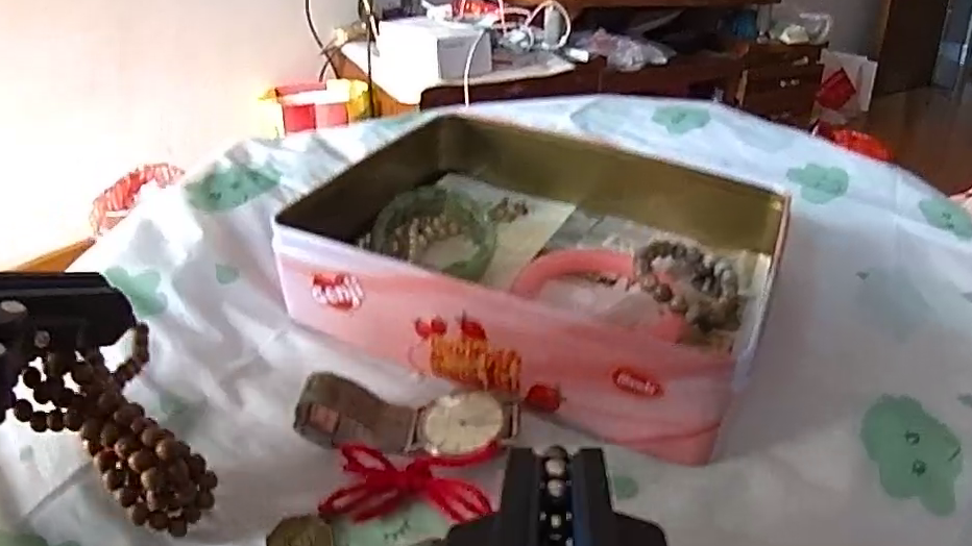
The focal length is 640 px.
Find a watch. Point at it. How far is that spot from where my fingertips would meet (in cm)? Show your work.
Where the fingertips would meet: at (551, 480), depth ~ 12.9 cm
Watch: at (337, 411), depth ~ 20.4 cm
Forward = object depth - fingertip depth = 20.4 - 12.9 = 7.5 cm
Right of the fingertips ~ -7.1 cm
Down from the fingertips ~ -0.1 cm
Straight-line distance = sqrt(forward**2 + right**2 + down**2) = sqrt(7.5**2 + (-7.1)**2 + (-0.1)**2) = 10.3 cm
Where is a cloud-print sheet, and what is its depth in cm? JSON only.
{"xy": [951, 457], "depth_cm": 21.2}
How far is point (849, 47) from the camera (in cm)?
259.8
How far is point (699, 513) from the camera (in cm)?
19.8
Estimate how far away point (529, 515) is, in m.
0.093
